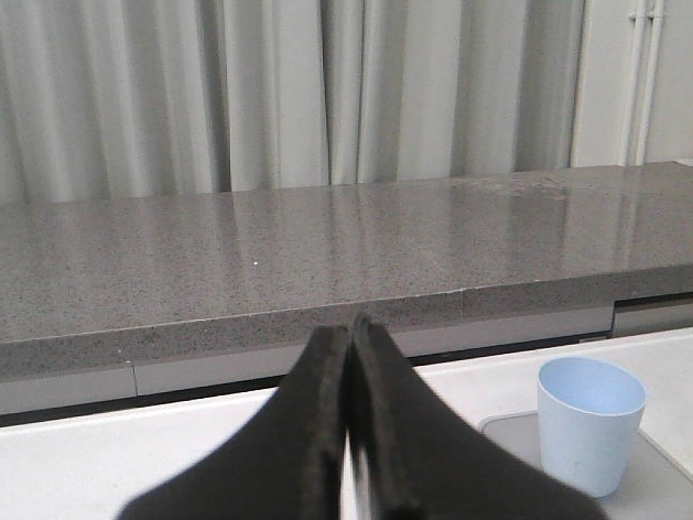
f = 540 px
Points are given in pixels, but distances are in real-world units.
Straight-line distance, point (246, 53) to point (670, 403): 92.0 centimeters.
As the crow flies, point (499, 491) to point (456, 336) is 61.6 centimeters.
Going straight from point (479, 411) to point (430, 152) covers 78.0 centimeters.
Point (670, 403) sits 57.7 centimeters from the camera.
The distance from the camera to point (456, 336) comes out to 66.3 centimeters.
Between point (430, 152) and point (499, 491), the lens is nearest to point (499, 491).
